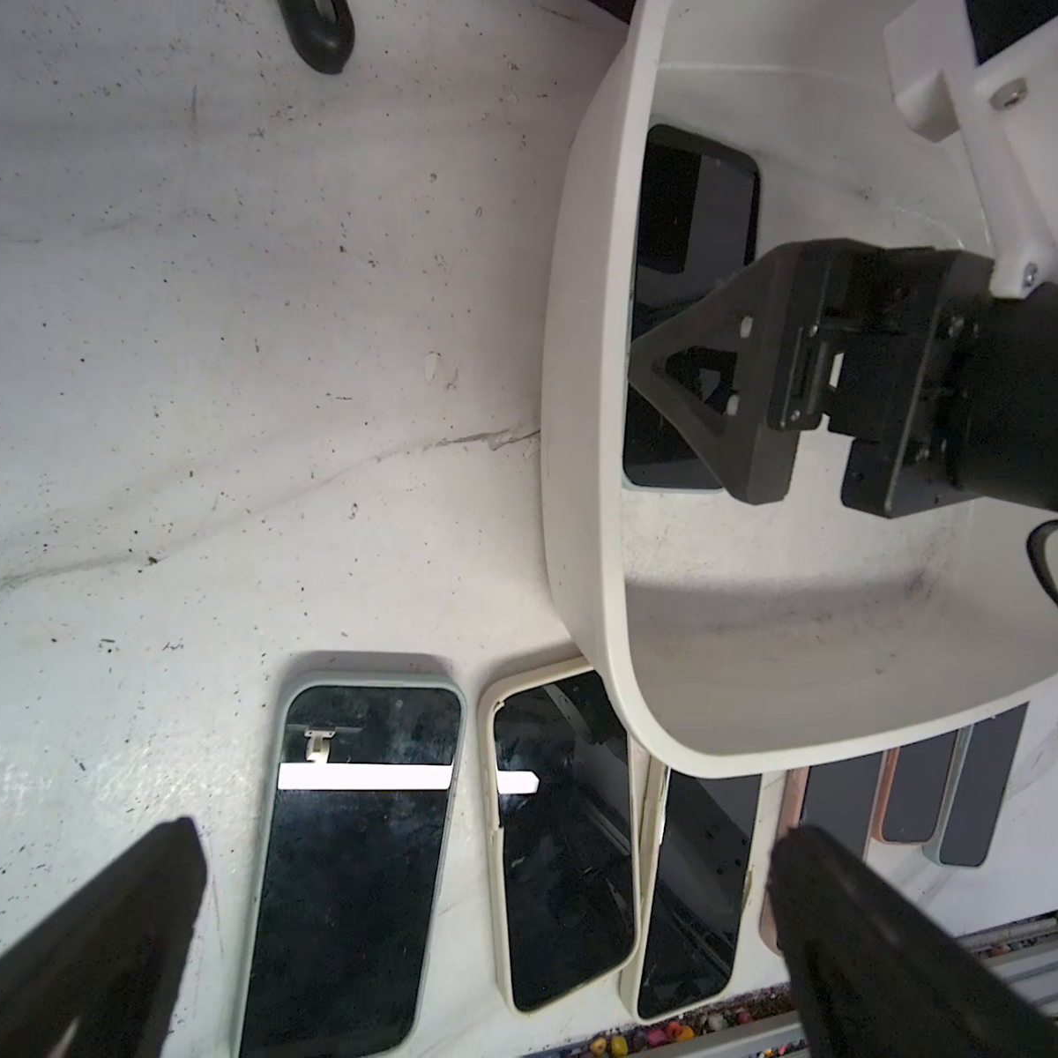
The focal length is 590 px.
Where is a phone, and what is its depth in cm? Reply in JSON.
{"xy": [364, 762], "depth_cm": 23.0}
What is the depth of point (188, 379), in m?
0.200
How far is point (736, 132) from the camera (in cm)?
28.6
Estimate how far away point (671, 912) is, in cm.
32.0
